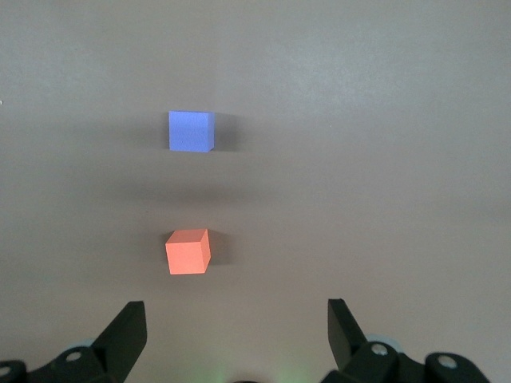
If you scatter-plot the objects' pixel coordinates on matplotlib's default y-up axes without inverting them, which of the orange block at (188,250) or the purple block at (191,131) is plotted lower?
the purple block
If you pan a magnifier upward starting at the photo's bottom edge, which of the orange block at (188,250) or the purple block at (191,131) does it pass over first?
the orange block
